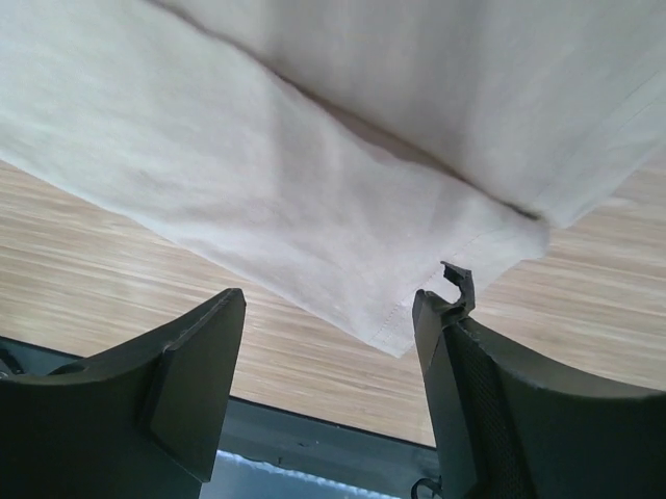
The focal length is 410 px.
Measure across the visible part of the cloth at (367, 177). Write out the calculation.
Real span ~ 27.8 cm
Endpoints: (39, 177), (623, 177)
Span in pixels = 623 - 39 = 584 px
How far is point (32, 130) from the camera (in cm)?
19.8
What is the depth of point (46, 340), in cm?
35.0
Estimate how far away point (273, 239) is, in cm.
21.0
